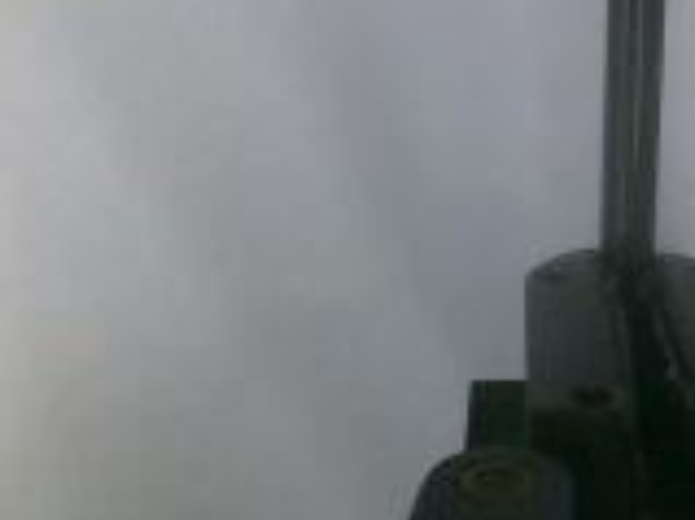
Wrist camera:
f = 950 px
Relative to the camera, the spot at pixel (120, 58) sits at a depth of 13.5 cm.
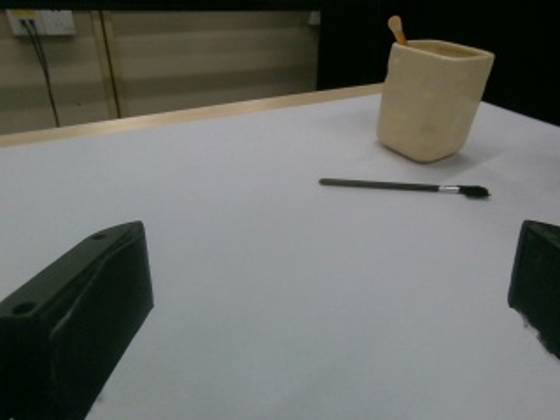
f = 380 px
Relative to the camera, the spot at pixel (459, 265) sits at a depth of 26.7 cm.
